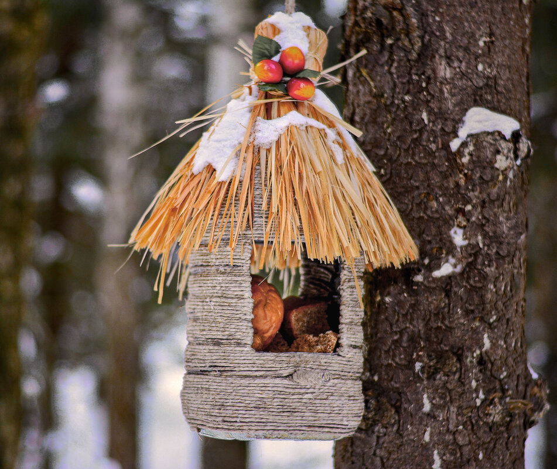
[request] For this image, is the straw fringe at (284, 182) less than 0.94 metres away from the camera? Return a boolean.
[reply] True
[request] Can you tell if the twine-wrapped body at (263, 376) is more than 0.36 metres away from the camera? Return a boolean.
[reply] True
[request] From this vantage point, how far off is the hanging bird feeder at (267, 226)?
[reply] 0.524 metres.
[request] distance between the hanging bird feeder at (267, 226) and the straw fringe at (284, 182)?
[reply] 0.034 metres.
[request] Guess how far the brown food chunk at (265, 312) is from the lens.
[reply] 0.583 metres.
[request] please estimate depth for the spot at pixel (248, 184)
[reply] 0.542 metres.
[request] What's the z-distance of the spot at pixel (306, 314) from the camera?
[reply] 0.609 metres.
